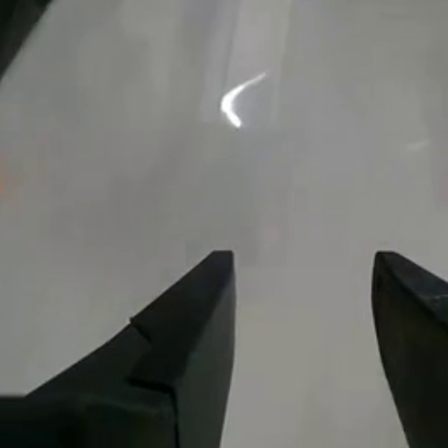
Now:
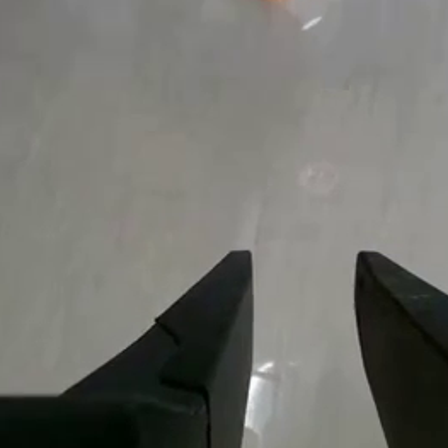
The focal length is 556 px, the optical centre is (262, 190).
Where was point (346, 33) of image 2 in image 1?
[200, 204]
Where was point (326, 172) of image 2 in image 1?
hidden
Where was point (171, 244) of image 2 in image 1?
hidden
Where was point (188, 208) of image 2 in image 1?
[38, 371]
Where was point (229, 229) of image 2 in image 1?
hidden
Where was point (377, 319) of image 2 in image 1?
on the gripper
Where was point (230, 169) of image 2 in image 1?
[82, 333]
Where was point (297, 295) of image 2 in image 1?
out of view
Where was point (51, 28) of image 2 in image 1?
out of view
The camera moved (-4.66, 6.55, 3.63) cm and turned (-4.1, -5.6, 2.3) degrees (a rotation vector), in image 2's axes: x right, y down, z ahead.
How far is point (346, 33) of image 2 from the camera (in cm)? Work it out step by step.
Same point in image 1: (200, 204)
Lens distortion: small
Corrected for the turn = (200, 204) rotated by (4.1, 5.6, -2.3) degrees = (254, 166)
Shift in y = 166 - 33 = 133 px
Pixels from centre = 166 - 190 = -24 px
Depth = (focal length * move down - pixels from centre * move ahead) / shift = (556 * 6.55 - (-24) * 3.63) / 133 = (3641.8 - (-87.12)) / 133 = 3728.92 / 133 = 28.0 cm
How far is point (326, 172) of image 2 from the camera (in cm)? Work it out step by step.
Same point in image 1: hidden, so can't triangulate
Estimated depth ≈ 25.1 cm
